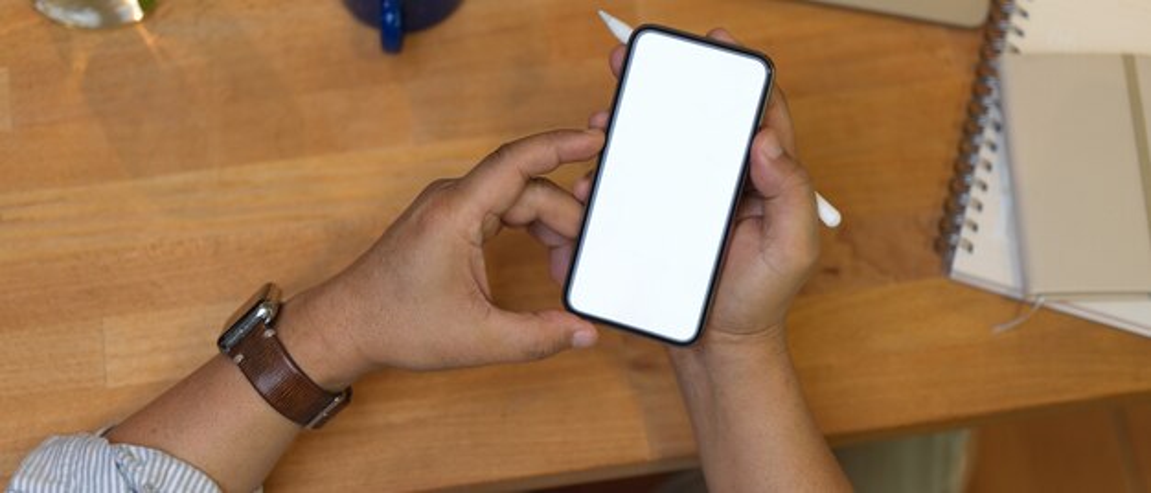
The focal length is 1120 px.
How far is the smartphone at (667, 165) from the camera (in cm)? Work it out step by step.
Edges: (707, 38), (626, 332)
Physical size across the view ≈ 16.2 cm
Apparent size = √((707 − 626)² + (332 − 38)²) = 305 px
Depth = focal length × physical size ÷ apparent size = 1120 × 16.2 ÷ 305 = 59.5 cm
